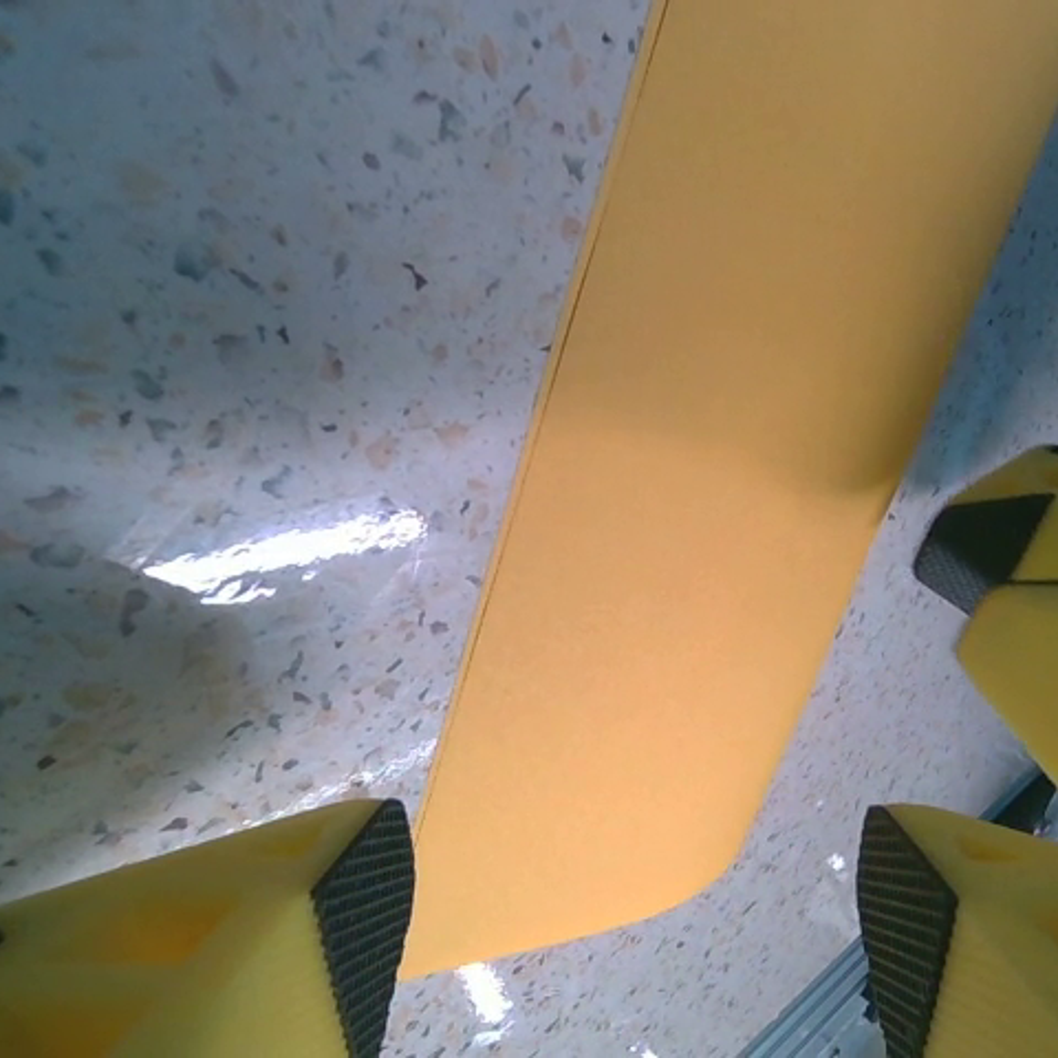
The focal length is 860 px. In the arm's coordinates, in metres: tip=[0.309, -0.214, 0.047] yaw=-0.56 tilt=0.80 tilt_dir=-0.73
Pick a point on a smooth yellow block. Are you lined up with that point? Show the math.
Smooth yellow block: at (821, 166)
Where the gripper would land if lowered straight down: (436, 672)
Offset right in the picture ≈ 0.073 m
Offset up in the picture ≈ 0.054 m
Picture right, in the arm's axes = (cos(yaw), sin(yaw)) = (cos(-0.56), sin(-0.56)) = (0.847, -0.531)
Picture up, in the arm's axes = (-sin(yaw), cos(yaw)) = (0.531, 0.847)
Move = offset right × picture right + offset up × picture up = 0.073 × (0.847, -0.531) + 0.054 × (0.531, 0.847) = (0.091, 0.007) m
Goal = tip + move = (0.309, -0.214) + (0.091, 0.007) = (0.400, -0.207) m
Distance to move = √(0.091² + 0.007²) = 0.091 m
Lined up (within 0.02 m)? 0.091 ≥ 0.02, so no
